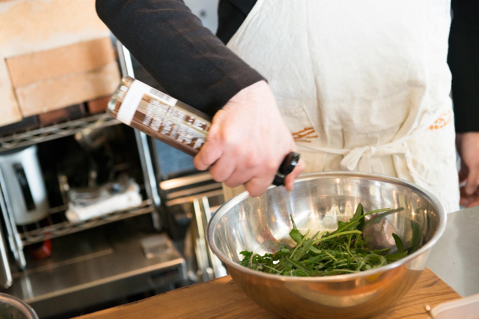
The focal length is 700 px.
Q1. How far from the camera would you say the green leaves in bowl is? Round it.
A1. About 86 cm.

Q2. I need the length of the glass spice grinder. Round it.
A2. I'd put the glass spice grinder at 24 cm.

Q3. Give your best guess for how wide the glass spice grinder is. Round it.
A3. Just about 5 cm.

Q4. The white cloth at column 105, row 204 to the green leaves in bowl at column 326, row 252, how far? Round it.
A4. About 95 cm, straight-line.

